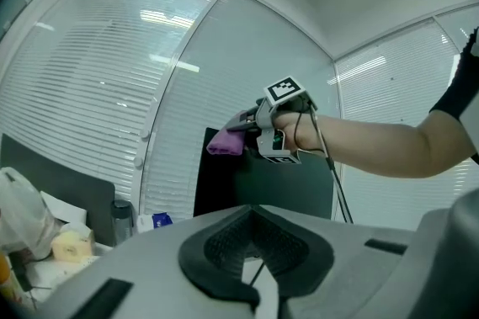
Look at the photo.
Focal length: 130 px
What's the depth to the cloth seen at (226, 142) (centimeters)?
Roughly 29.4 cm.
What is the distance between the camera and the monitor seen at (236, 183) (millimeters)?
The camera is 330 mm from the monitor seen at (236, 183).
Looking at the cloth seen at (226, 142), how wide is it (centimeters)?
It measures about 8.0 cm.
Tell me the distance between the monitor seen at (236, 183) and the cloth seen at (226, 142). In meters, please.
I get 0.116 m.
